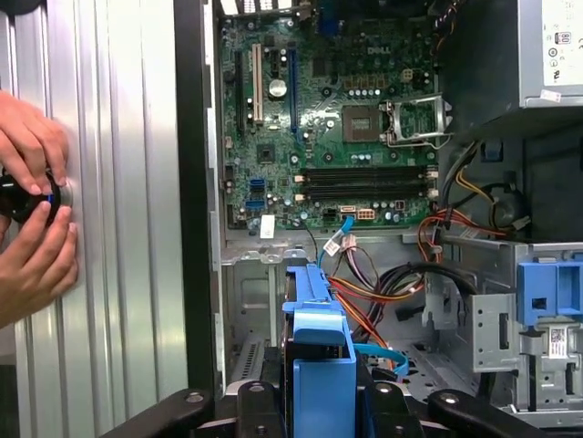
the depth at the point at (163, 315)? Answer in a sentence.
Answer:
Its depth is about 44.1 cm.
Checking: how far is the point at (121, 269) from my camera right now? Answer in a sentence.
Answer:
It's 44.0 cm away.
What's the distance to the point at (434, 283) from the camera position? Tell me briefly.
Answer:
Somewhere near 37.6 cm.
